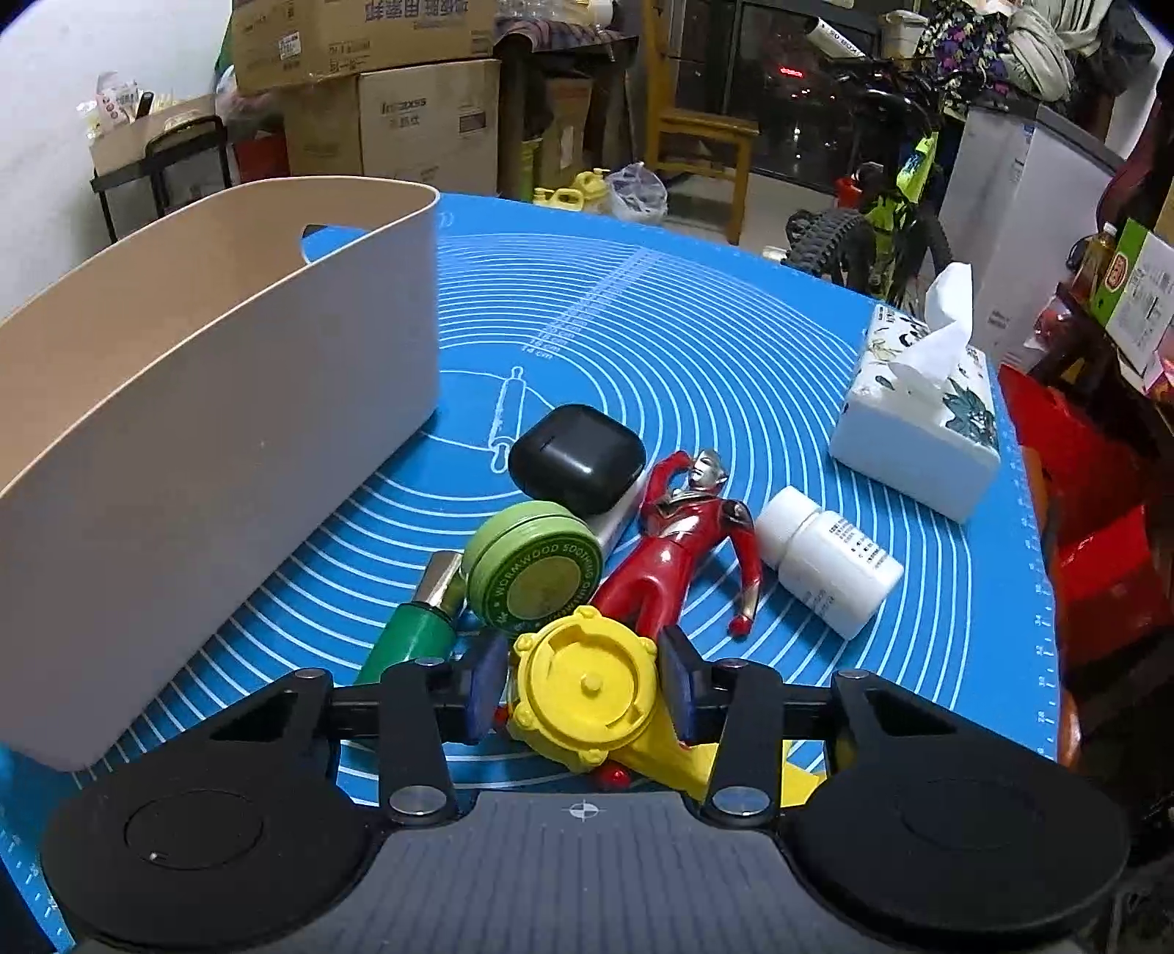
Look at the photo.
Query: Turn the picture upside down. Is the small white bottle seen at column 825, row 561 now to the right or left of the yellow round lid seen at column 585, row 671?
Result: left
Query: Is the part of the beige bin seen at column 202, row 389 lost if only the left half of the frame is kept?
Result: no
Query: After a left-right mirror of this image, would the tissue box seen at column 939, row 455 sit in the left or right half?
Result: left
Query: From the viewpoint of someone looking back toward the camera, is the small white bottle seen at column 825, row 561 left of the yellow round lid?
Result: yes
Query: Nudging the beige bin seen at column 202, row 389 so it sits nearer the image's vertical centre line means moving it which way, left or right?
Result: right
